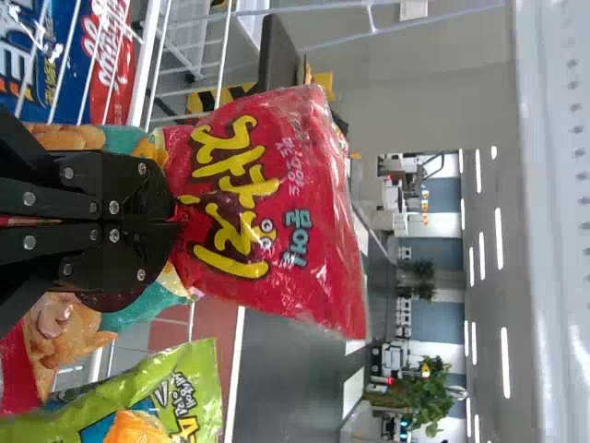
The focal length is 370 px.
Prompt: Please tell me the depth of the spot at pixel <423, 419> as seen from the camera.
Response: ~6.81 m

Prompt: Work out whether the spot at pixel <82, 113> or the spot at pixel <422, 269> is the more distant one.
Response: The spot at pixel <422, 269>

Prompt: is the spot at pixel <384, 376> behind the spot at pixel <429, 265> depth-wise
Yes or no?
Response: No

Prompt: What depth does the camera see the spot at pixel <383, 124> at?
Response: ~1.96 m

